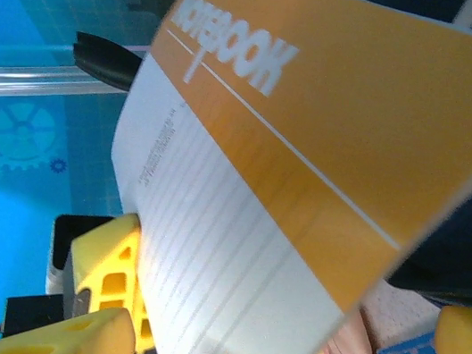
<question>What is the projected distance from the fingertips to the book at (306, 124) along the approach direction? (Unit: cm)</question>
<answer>1.9cm.</answer>
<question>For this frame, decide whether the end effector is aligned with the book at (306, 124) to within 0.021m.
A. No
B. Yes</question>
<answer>A</answer>
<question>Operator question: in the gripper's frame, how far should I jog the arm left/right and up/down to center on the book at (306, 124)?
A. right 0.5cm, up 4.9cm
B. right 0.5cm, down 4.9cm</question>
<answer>A</answer>
